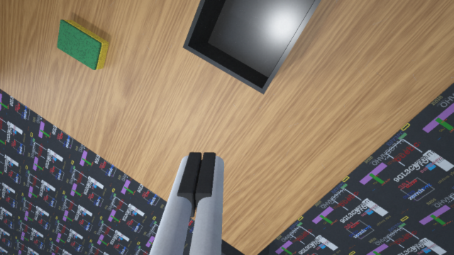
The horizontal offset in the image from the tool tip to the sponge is twenty-six centimetres left.
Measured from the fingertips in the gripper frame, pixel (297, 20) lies twelve centimetres right, seven centimetres up and twenty-eight centimetres forward.
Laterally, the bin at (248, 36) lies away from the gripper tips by five centimetres right.
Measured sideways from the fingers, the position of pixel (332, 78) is eighteen centimetres right.
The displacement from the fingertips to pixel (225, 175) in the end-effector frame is one centimetre right, twenty-three centimetres down and thirty centimetres forward.
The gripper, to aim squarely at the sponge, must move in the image up.
